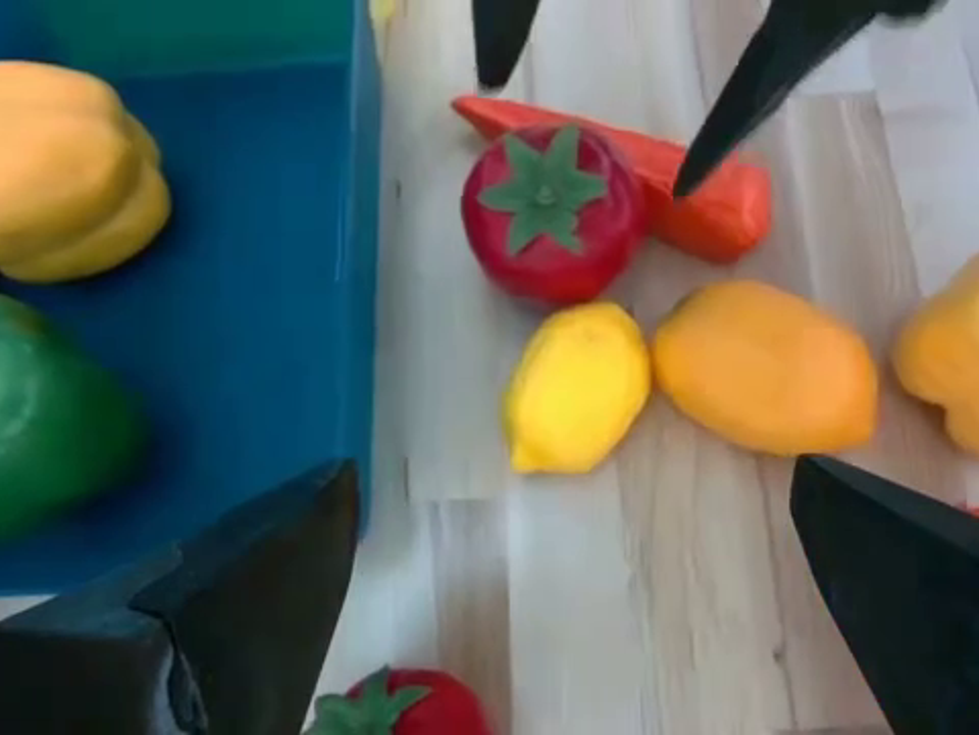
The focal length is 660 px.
1. To drag the carrot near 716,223 away from the green pepper near 1,421, should I pull it rightward in the picture?
1: no
2: yes
2
2. Which way, left or right, is the wrong direction to pan the camera to centre the green pepper near 1,421?
1: left
2: right
2
3. After mirroring the image left-to-right, would the red fruit near 553,205 sit to the right or left of the carrot?
1: right
2: left
1
